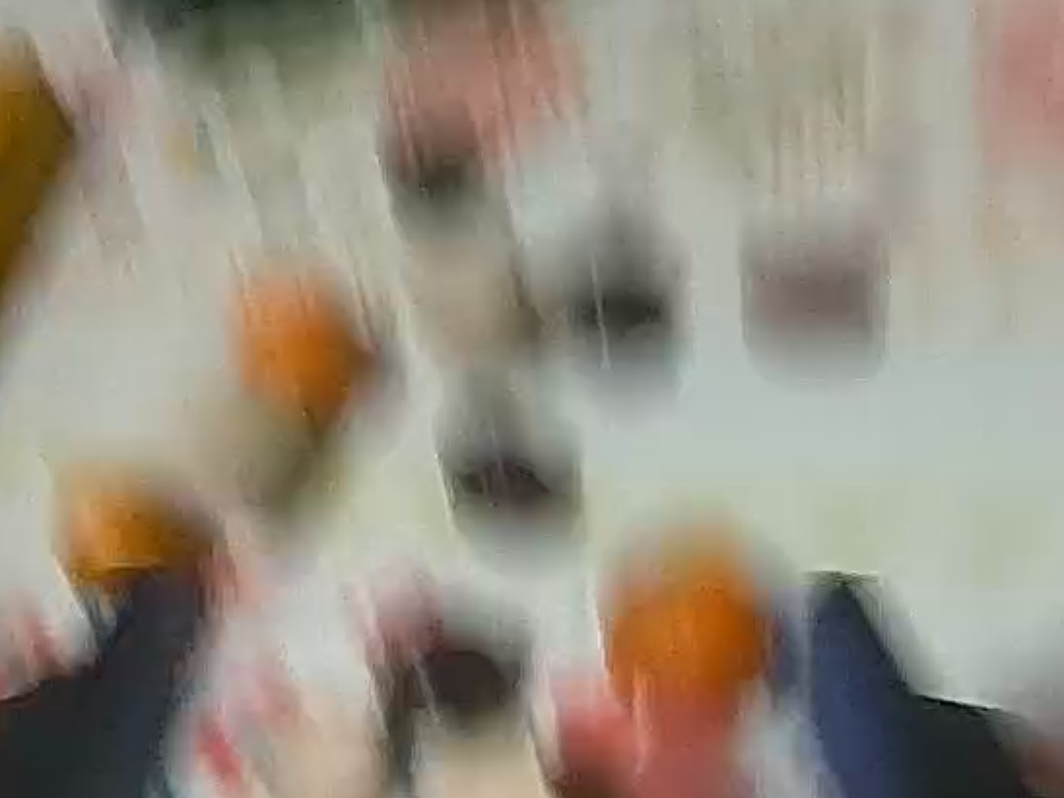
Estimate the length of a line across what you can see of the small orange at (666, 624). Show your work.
Actual span ~ 3.2 cm
Opposite edges: (604, 624), (769, 624)
Apparent span = 769 - 604 = 165 px
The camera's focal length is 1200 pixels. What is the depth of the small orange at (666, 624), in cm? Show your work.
Depth = focal length * actual span / apparent span = 1200 * 3.2 / 165 = 23.3 cm
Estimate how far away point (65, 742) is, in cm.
8.4
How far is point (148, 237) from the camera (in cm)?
38.1
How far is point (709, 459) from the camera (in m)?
0.262
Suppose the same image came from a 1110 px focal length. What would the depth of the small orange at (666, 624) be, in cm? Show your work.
Depth = focal length * actual span / apparent span = 1110 * 3.2 / 165 = 21.5 cm
